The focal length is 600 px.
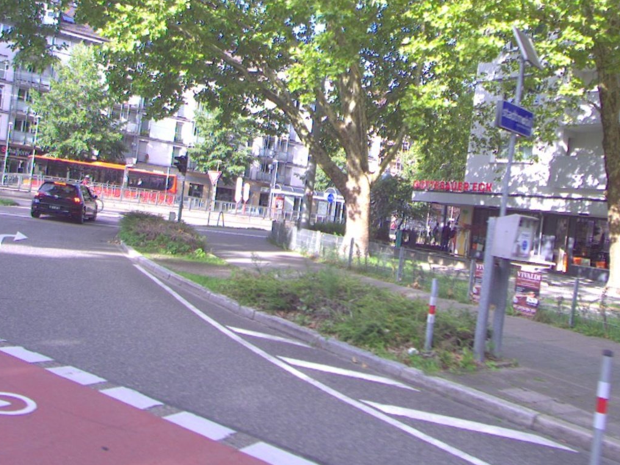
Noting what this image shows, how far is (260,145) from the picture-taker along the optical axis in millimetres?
73994

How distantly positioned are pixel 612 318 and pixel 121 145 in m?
54.3

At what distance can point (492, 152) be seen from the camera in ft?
101

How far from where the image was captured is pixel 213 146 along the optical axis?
66.5 m

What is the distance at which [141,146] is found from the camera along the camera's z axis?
66.3 metres

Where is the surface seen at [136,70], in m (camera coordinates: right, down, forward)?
(-7.28, -6.58, 25.58)

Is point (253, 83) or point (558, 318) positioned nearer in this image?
point (558, 318)

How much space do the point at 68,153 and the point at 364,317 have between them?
173 ft

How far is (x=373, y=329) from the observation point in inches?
287

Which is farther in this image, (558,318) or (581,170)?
(581,170)

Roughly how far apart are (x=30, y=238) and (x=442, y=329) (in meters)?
11.4

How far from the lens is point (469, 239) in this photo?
103 ft

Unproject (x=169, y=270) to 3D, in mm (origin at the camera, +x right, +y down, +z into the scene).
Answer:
(-2776, 721, 12028)

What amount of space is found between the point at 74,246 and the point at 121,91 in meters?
12.0

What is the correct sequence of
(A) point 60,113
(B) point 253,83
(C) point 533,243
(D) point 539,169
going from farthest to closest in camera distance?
(A) point 60,113 > (D) point 539,169 > (B) point 253,83 > (C) point 533,243

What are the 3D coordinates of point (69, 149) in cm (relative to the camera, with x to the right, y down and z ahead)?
(-2191, -731, 5553)

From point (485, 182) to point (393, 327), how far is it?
2501 cm

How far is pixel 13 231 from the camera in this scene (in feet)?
52.3

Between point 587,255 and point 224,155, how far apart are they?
43.4 meters

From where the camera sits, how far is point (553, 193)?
27549mm

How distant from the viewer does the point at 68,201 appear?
21.7 meters

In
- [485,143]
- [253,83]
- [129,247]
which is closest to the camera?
[129,247]

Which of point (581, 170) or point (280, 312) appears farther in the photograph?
point (581, 170)
